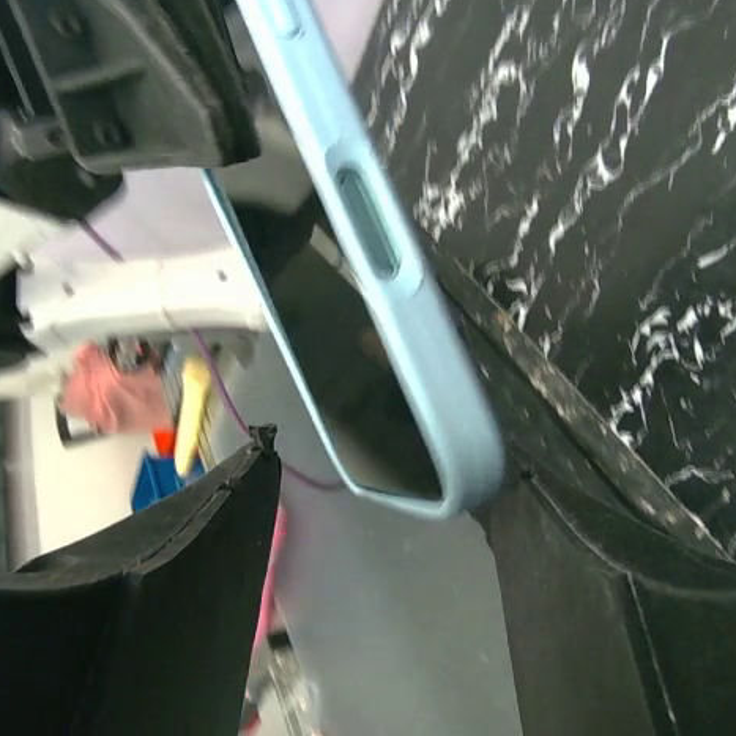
Laterally, the light blue case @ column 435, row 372 lies away from the gripper tips by 1 cm to the right.
The light blue case sits 10 cm from the camera.
